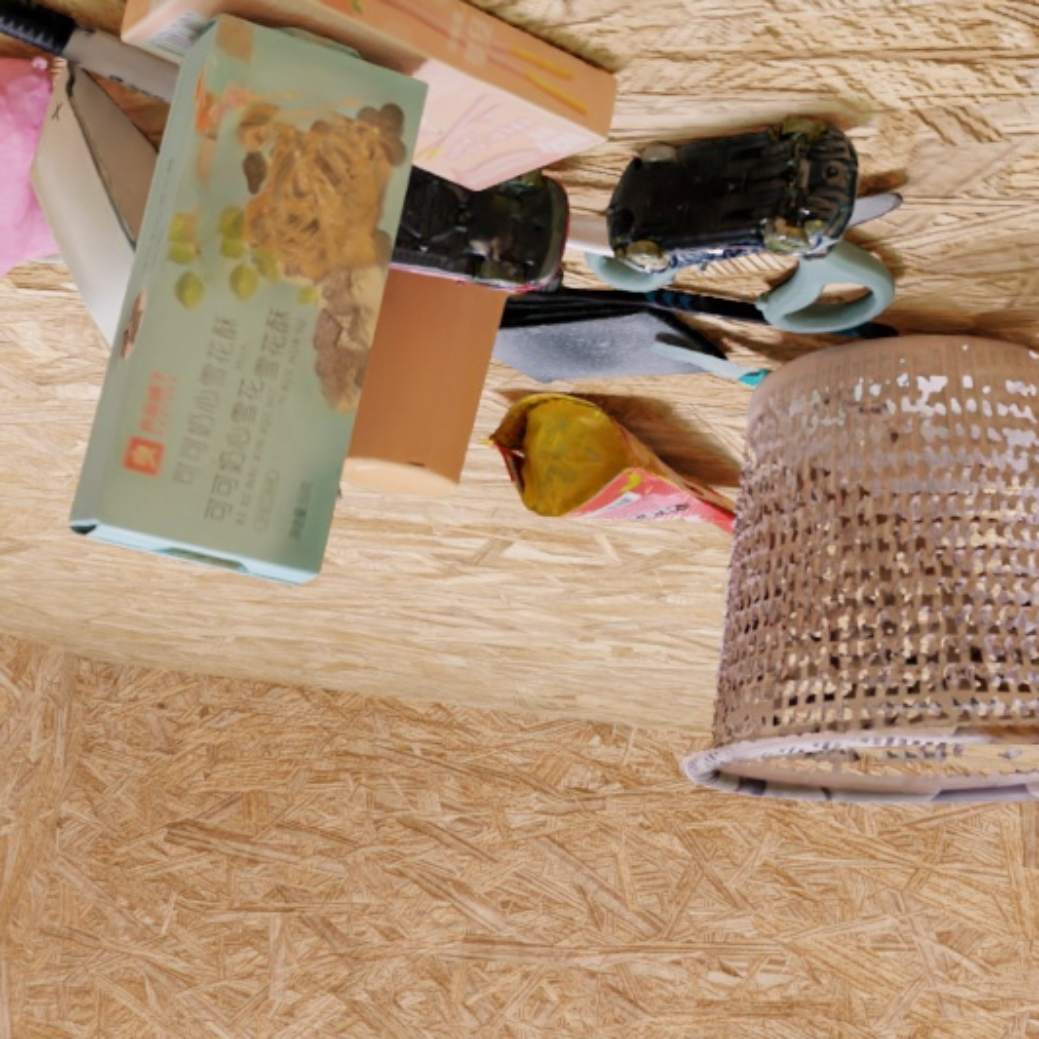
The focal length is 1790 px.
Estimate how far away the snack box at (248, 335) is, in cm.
58.4
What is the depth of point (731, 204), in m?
0.651
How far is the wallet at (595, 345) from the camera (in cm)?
91.6
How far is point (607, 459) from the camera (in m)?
1.089
